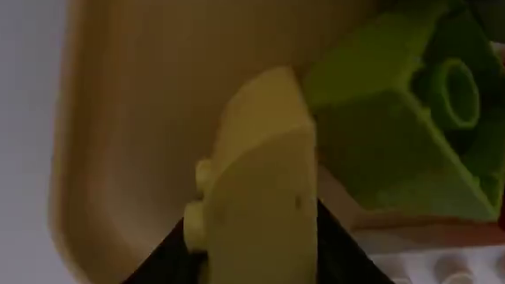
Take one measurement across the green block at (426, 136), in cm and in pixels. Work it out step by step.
Real size: about 4.2 cm
Edge pixels: (362, 28), (475, 219)
Size in the image = sqrt((475 - 362)^2 + (219 - 28)^2) = 222 px
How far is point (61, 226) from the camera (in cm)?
8.7
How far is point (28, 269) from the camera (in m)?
0.10
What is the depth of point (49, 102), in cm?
8.5
